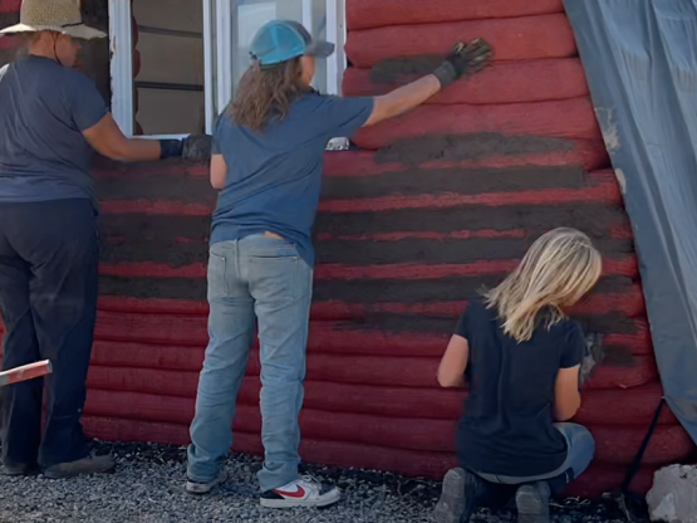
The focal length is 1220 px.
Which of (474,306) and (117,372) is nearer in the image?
(474,306)

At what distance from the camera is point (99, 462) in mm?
5397

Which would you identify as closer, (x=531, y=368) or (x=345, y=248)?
(x=531, y=368)

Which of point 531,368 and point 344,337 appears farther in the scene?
point 344,337

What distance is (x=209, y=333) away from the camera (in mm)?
5274

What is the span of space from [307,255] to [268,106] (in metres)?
0.62

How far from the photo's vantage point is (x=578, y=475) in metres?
4.96

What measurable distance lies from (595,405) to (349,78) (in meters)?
1.73

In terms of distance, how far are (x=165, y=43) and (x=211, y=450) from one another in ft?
11.5

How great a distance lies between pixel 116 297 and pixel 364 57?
168cm

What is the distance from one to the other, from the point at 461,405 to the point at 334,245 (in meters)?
0.89

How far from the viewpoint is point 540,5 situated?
5105 millimetres

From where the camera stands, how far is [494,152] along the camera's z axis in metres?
5.21

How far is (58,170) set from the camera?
5.11m

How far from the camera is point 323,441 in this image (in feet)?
18.5

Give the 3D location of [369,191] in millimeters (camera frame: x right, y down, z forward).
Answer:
(89, -306, 5420)

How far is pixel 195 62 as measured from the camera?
8.11m

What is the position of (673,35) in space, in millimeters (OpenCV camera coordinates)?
(1657, -1164, 6604)

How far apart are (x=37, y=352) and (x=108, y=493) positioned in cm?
71

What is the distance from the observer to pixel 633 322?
5.11 m

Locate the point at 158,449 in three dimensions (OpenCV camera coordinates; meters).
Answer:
(-0.92, 0.91, 5.86)
